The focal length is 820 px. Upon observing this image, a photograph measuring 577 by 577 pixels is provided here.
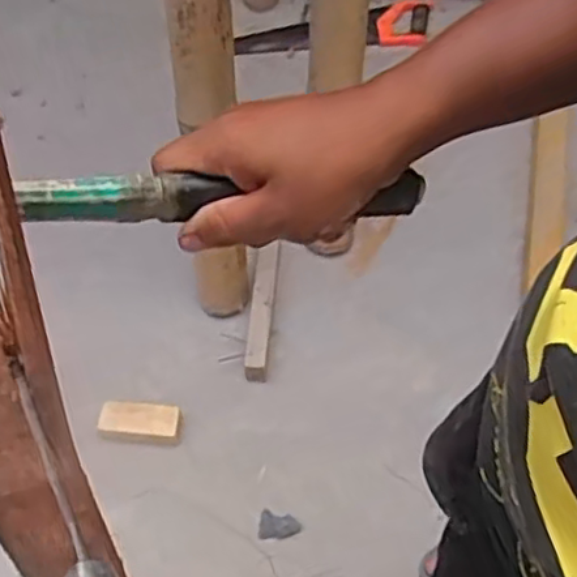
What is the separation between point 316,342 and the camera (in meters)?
1.440

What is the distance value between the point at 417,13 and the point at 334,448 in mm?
994

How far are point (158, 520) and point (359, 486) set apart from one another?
1.088 ft

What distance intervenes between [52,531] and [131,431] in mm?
880

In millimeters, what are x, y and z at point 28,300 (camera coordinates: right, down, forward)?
(-108, 6, 342)

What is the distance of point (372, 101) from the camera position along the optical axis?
0.395 m

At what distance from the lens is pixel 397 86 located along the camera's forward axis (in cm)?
39.8

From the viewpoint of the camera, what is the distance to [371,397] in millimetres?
1399

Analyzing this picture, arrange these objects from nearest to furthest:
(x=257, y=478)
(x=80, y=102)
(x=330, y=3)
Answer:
(x=330, y=3), (x=257, y=478), (x=80, y=102)

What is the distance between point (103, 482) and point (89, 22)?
1058 millimetres

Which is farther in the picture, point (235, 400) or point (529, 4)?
point (235, 400)

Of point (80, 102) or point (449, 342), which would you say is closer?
point (449, 342)

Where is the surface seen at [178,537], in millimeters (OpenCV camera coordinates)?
(-176, 399, 1280)

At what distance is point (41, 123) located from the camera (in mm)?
1697

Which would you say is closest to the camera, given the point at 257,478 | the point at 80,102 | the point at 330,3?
the point at 330,3

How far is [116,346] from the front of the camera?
1.402 metres

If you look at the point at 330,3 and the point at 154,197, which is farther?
the point at 330,3

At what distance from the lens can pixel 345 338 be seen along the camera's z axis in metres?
1.443

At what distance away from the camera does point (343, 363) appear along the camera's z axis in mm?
1430

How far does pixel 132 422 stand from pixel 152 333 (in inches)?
6.43

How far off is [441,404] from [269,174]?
3.460 ft

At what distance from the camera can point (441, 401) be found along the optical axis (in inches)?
54.28

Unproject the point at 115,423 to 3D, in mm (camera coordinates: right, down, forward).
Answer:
(-286, 226, 1345)
